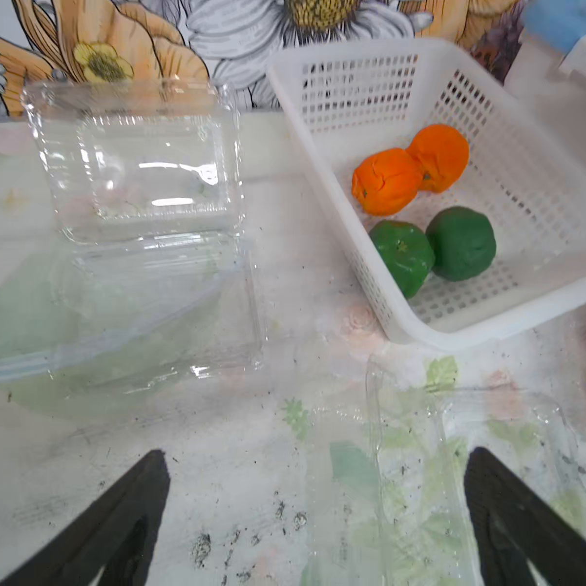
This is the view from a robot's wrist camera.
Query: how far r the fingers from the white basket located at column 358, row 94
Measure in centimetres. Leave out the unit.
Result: 42.8
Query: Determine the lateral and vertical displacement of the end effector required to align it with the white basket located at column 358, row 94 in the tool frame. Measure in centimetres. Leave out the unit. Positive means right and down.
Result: (4.8, -10.0)
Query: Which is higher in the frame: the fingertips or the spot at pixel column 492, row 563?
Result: the fingertips
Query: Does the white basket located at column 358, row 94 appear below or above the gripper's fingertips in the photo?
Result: above
